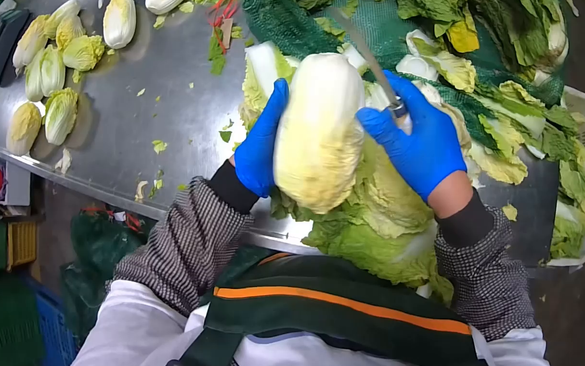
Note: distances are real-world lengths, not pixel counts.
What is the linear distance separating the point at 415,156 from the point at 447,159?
0.126 ft

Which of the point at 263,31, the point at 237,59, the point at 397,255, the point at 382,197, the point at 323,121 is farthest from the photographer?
the point at 237,59

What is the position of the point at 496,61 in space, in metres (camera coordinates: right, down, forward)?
(0.439, -0.256, 0.484)

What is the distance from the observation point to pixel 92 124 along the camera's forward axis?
59.5cm

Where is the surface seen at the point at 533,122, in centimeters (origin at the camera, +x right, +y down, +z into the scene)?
(47.5, -11.1, 43.1)

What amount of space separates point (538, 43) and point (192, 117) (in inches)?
26.97

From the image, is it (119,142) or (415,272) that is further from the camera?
(119,142)

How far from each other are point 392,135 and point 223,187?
201 mm

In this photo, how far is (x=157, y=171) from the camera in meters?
0.564

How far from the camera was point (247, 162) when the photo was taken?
320mm

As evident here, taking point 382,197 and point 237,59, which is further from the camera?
point 237,59

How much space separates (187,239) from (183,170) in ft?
0.919

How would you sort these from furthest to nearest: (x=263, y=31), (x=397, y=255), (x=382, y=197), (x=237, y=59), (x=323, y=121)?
(x=237, y=59)
(x=263, y=31)
(x=397, y=255)
(x=382, y=197)
(x=323, y=121)

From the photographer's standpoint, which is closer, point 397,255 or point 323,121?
point 323,121

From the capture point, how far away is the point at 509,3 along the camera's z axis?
0.374m

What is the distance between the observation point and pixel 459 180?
0.787ft

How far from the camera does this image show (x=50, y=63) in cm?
56.2

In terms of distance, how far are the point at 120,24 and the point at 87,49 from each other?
0.120m

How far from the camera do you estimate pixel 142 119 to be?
1.881 ft

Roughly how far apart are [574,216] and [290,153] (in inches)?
34.25

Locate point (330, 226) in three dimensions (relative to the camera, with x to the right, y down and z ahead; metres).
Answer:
(0.059, 0.070, 0.465)

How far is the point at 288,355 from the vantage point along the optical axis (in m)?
0.176

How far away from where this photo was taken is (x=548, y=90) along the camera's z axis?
1.299 feet
